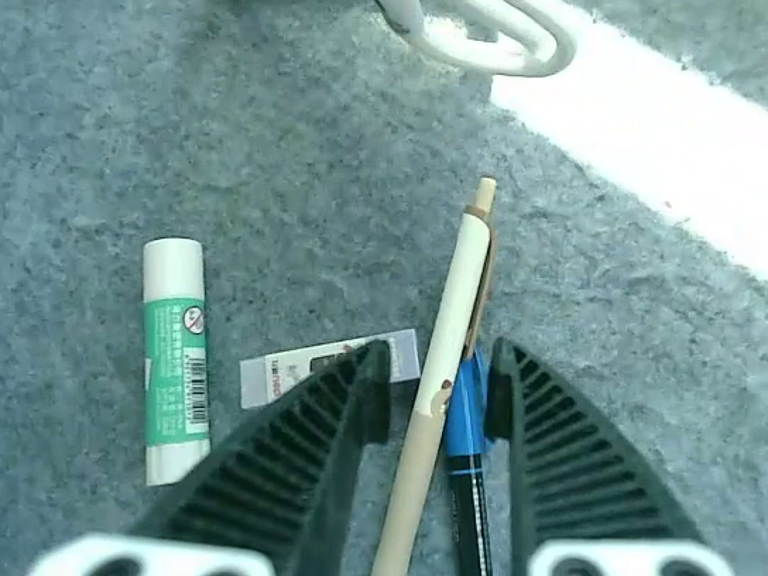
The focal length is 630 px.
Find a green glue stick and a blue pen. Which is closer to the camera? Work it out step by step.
Green glue stick: pixel (172, 260), depth ≈ 22.2 cm
Blue pen: pixel (465, 439), depth ≈ 20.0 cm
Compare the depths: 20.0 < 22.2
Answer: blue pen
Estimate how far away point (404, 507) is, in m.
0.195
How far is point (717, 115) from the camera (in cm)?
23.6
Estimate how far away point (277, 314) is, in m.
0.230
